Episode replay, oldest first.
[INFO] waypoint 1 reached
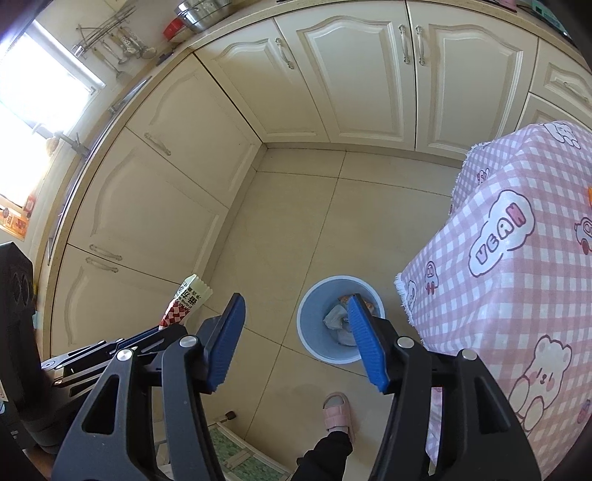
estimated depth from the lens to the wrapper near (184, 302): 15.0 centimetres
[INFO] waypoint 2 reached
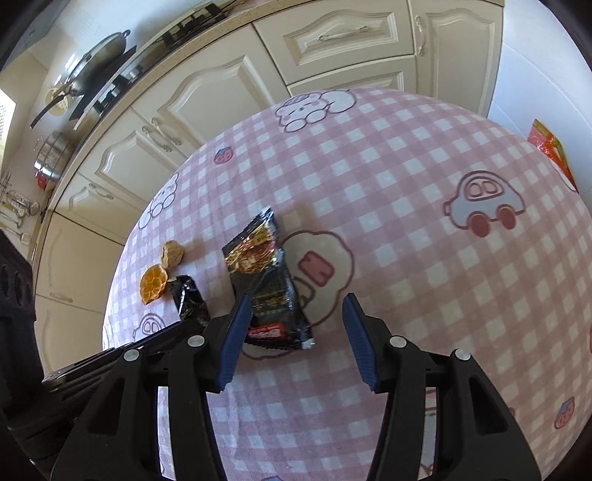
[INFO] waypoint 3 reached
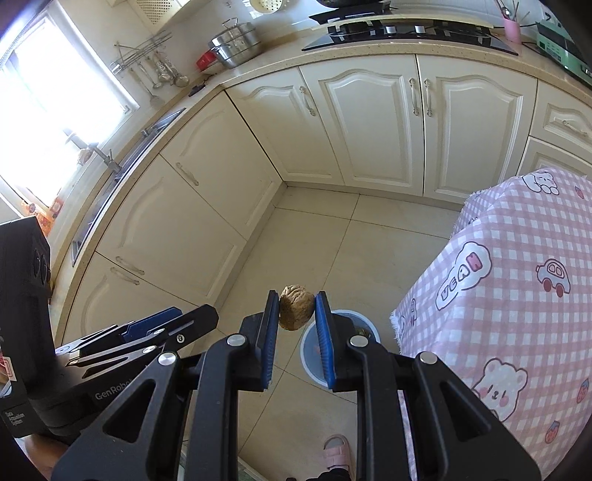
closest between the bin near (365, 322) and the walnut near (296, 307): The walnut
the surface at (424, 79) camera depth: 47.6 centimetres
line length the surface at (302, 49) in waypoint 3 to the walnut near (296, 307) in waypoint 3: 87.3 centimetres
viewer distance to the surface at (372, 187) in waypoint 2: 14.8 centimetres
